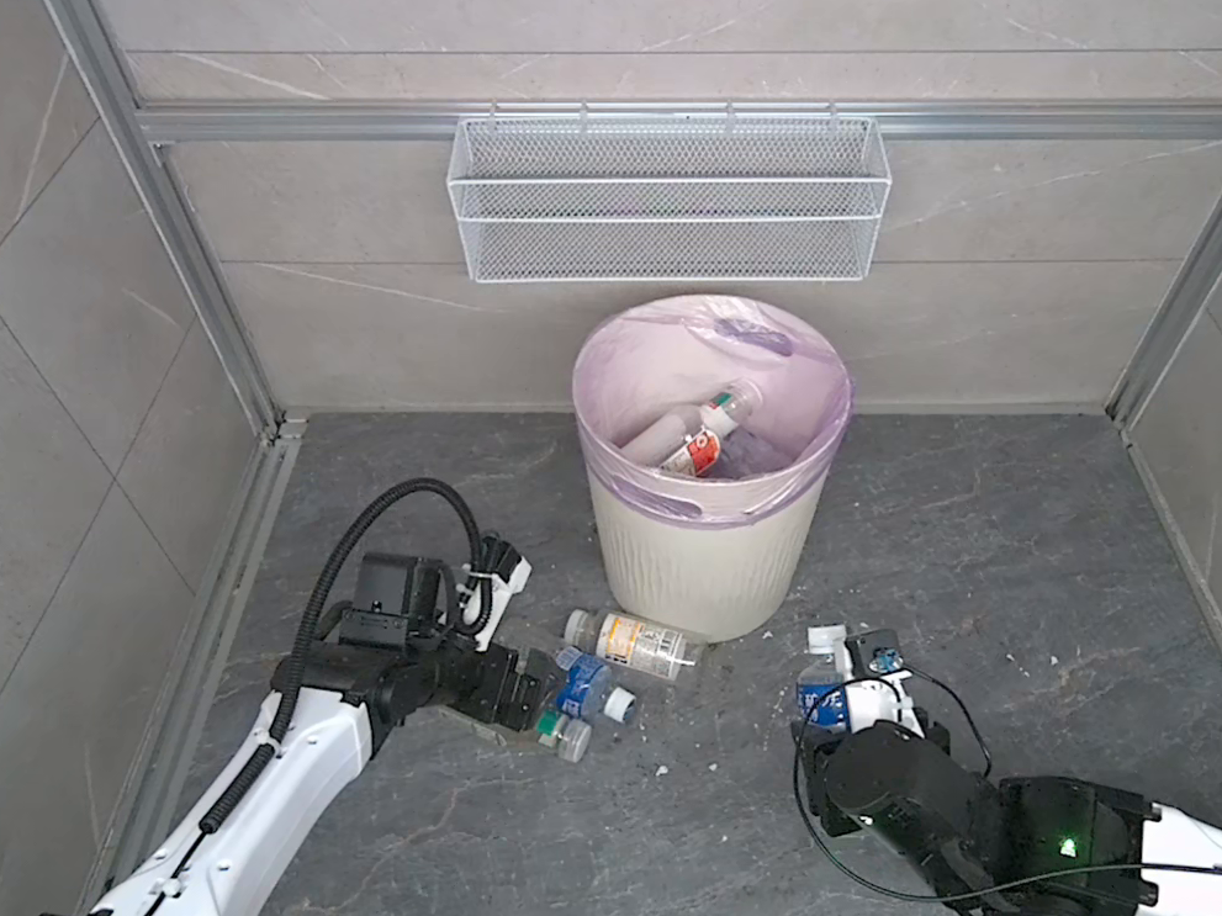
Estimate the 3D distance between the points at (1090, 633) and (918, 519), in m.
0.232
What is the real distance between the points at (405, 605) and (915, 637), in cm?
59.4
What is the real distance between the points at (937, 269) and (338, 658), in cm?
83.6
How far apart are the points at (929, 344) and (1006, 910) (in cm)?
80.5
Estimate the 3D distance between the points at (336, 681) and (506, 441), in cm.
63.8
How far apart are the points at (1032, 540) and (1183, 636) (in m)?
0.190
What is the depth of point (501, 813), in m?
0.886
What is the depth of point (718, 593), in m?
0.916
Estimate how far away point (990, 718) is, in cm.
94.9
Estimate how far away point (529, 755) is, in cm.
91.9
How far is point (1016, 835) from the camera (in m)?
0.533
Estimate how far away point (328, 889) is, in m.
0.843
